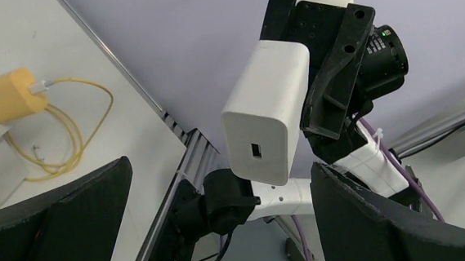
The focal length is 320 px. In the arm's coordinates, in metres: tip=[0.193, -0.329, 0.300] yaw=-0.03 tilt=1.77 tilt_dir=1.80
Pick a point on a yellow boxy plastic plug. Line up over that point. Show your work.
Yellow boxy plastic plug: at (6, 96)
Going straight down, the gripper lands at: (219, 167)
Offset right in the image ≈ -0.102 m
Offset up in the image ≈ 0.141 m
Image right, in the arm's axes = (cos(yaw), sin(yaw)) = (cos(-0.03), sin(-0.03)) = (1.000, -0.030)
Image up, in the arm's axes = (-sin(yaw), cos(yaw)) = (0.030, 1.000)
Move = offset right · image right + offset up · image up = -0.102 · (1.000, -0.030) + 0.141 · (0.030, 1.000) = (-0.098, 0.144) m
New position = tip + move = (0.193, -0.329) + (-0.098, 0.144) = (0.095, -0.185) m
Length of the move = √((-0.098)² + 0.144²) = 0.174 m
Lined up before moving (within 0.02 m)? 0.174 ≥ 0.02, so no
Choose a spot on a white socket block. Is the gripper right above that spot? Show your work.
White socket block: at (261, 112)
Going straight down, the gripper lands at: (219, 167)
Offset right in the image ≈ -0.009 m (measured in the arm's xy plane; from this camera angle, the point appears right of the landing spot)
Offset up in the image ≈ 0.004 m
Image right, in the arm's axes = (cos(yaw), sin(yaw)) = (cos(-0.03), sin(-0.03)) = (1.000, -0.030)
Image up, in the arm's axes = (-sin(yaw), cos(yaw)) = (0.030, 1.000)
Move = offset right · image right + offset up · image up = -0.009 · (1.000, -0.030) + 0.004 · (0.030, 1.000) = (-0.009, 0.004) m
New position = tip + move = (0.193, -0.329) + (-0.009, 0.004) = (0.184, -0.325) m
Length of the move = √((-0.009)² + 0.004²) = 0.010 m
Lined up (within 0.02 m)? 0.010 < 0.02, so yes
